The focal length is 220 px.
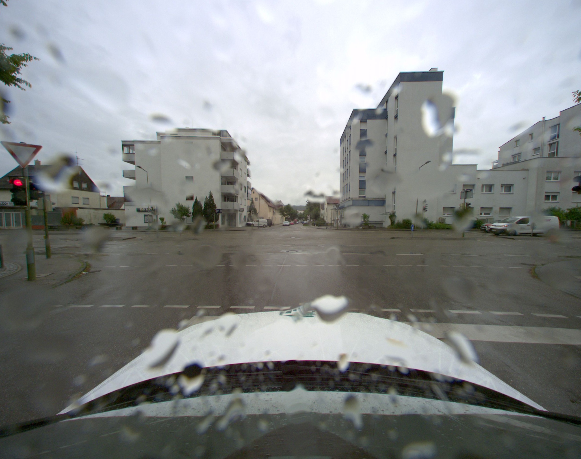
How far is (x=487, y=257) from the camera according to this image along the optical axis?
36.0 feet

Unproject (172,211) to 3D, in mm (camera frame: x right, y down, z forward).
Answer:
(-18488, -2466, 32971)

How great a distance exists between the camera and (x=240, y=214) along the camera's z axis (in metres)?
42.9

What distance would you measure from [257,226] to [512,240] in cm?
3935

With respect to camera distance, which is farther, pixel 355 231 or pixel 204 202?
pixel 204 202

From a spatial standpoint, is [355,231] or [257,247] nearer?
[257,247]

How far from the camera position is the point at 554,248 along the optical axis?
1371 centimetres

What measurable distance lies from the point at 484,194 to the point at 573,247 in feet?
67.5

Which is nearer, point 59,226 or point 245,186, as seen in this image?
point 59,226

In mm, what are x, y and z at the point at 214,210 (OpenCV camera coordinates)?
(-11536, -2535, 31326)

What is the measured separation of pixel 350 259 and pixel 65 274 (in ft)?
36.5

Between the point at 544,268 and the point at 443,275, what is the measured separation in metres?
4.22

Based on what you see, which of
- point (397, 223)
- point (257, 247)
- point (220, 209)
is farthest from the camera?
point (220, 209)

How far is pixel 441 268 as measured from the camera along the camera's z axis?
26.9 feet

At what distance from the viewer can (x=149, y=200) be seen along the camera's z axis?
37.7 m

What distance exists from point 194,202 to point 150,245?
1744cm

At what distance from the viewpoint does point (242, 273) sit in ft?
25.1

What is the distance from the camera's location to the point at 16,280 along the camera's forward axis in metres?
6.83

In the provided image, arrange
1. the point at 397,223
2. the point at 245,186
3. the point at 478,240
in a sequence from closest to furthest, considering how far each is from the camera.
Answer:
the point at 478,240, the point at 397,223, the point at 245,186

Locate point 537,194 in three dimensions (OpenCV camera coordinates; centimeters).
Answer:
(3332, -453, 2978)

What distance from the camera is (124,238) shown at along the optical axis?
20.7 m

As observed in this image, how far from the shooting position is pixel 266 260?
10.3 metres

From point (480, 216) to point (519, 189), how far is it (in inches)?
254
